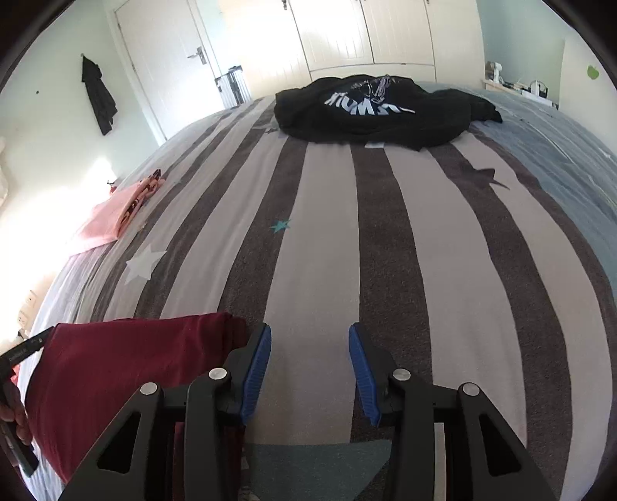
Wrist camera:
Am I right that the spot at <363, 266> is closer to the camera than the spot at <238, 458>, or not? Reply YES or NO. NO.
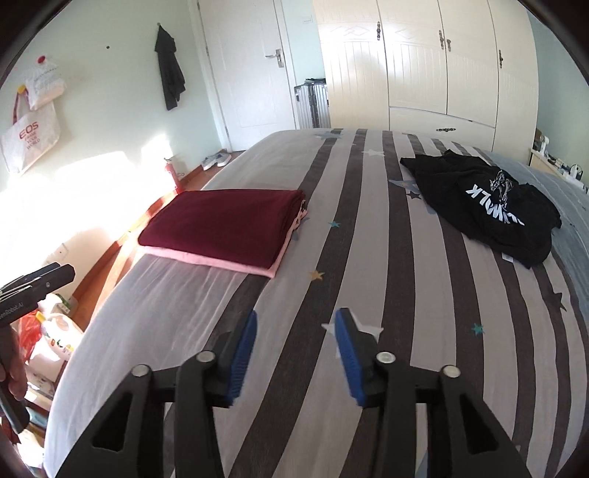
Am I right that the spot at <228, 179> is closer to the camera than the spot at <392, 410>, or not? Reply YES or NO. NO.
